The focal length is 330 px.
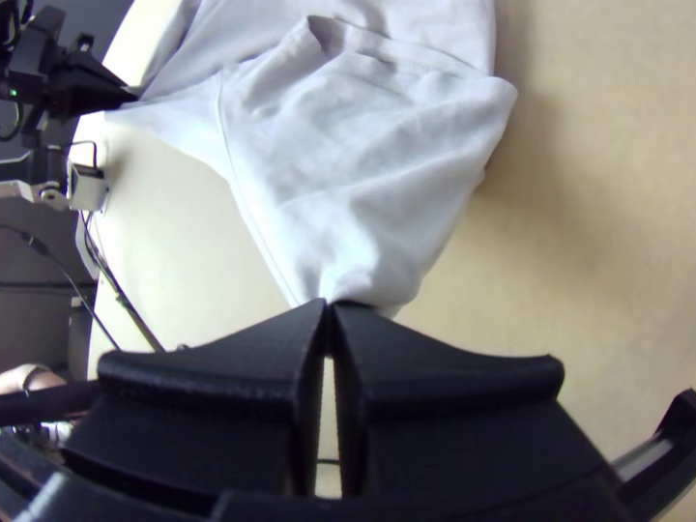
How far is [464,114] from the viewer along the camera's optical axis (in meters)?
0.162

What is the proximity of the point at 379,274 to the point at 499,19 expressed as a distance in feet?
0.735

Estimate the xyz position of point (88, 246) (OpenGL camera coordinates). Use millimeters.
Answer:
(-451, 10, -451)

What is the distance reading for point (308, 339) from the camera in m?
0.067

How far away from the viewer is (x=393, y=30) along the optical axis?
0.199 metres

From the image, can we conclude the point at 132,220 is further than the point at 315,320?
Yes

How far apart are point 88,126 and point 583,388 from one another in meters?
0.832

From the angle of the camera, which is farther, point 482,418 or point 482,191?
point 482,191

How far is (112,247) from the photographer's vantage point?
1.337 feet

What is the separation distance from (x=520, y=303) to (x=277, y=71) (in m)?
0.238

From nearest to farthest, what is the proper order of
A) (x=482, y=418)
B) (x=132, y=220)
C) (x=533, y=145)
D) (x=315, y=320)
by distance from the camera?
(x=482, y=418)
(x=315, y=320)
(x=533, y=145)
(x=132, y=220)

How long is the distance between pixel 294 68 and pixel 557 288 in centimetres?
24.3

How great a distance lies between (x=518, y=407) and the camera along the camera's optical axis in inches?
1.61

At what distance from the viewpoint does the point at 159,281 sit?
350 mm

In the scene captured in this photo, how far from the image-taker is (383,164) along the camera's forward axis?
0.170 meters

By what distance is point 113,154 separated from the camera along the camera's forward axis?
41.2 cm

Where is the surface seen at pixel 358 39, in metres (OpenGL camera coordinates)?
(0.010, 0.163, -0.206)

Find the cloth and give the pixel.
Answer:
[351,175]
